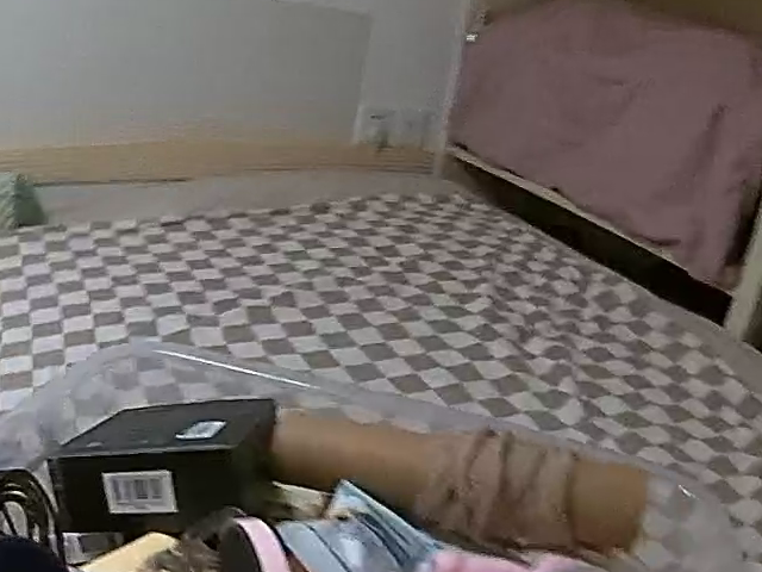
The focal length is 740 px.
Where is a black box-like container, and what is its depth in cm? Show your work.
Location: (151, 470)
Endpoints: (51, 481), (268, 458)
Size in pixels = √((268 - 51)² + (481 - 458)²) = 218 px
Actual size ≈ 10.3 cm
Depth = focal length × actual size / size in pixels = 740 × 10.3 / 218 = 35.0 cm
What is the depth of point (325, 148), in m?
1.401
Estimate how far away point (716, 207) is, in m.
0.915
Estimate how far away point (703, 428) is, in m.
0.749
